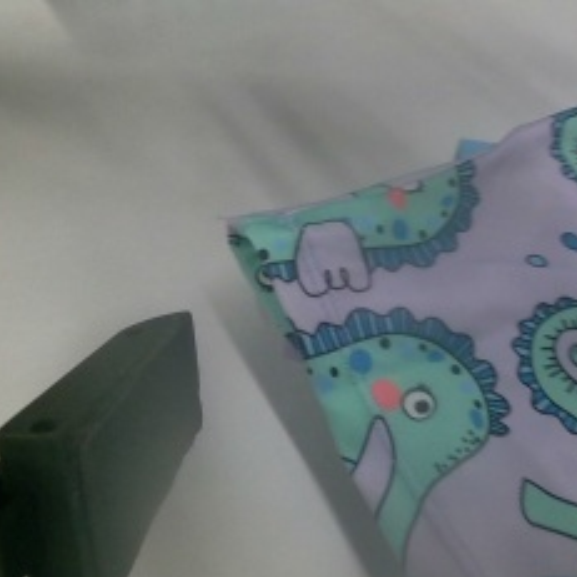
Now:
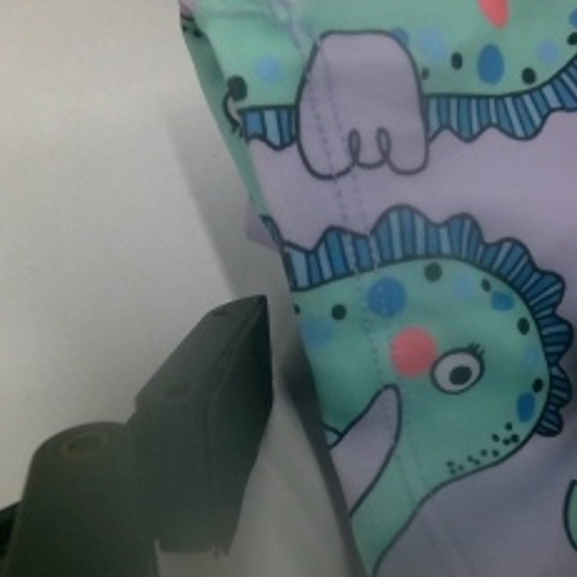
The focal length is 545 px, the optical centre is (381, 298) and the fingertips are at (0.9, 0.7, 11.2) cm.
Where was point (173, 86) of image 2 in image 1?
[211, 277]
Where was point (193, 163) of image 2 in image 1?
[233, 327]
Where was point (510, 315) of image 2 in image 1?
[443, 364]
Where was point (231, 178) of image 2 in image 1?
[260, 327]
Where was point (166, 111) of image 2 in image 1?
[208, 291]
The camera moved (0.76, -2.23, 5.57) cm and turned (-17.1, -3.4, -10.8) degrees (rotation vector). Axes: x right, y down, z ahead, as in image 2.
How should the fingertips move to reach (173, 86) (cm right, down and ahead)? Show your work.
Match in image 1: (211, 277)
Lens distortion: small
With the camera's turn undone = (211, 277) rotated by (17.1, 3.4, 10.8) degrees = (259, 79)
Disparity in x = 259 - 173 = 86 px
Pixels from centre = 259 - 381 = -122 px
Depth = (focal length * move right - pixels from centre * move ahead) / disparity = (545 * 0.76 - (-122) * 5.57) / 86 = (414.2 - (-679.54)) / 86 = 1093.74 / 86 = 12.7 cm
Right of the camera = (x - centre x) * depth / focal length = (173 - 381) * 12.7 / 545 = -4.8 cm
Down from the camera = (y - centre y) * depth / focal length = (86 - 298) * 12.7 / 545 = -4.9 cm
From the fingertips = (right, down, depth) - fingertips = (-4.8, -4.9, 12.7) - (0.9, 0.7, 11.2) = (-5.7, -5.6, 1.5) cm
Between the fingers? no
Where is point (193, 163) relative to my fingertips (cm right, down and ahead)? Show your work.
Match in image 1: (233, 327)
Lens distortion: small
With the camera's turn undone = (233, 327) rotated by (17.1, 3.4, 10.8) degrees = (275, 137)
Disparity in x = 275 - 193 = 82 px
Pixels from centre = 275 - 381 = -106 px
Depth = (focal length * move right - pixels from centre * move ahead) / disparity = (545 * 0.76 - (-106) * 5.57) / 82 = (414.2 - (-590.42)) / 82 = 1004.62 / 82 = 12.3 cm
Right of the camera = (x - centre x) * depth / focal length = (193 - 381) * 12.3 / 545 = -4.2 cm
Down from the camera = (y - centre y) * depth / focal length = (163 - 298) * 12.3 / 545 = -3.0 cm
From the fingertips = (right, down, depth) - fingertips = (-4.2, -3.0, 12.3) - (0.9, 0.7, 11.2) = (-5.1, -3.7, 1.1) cm
Between the fingers? no
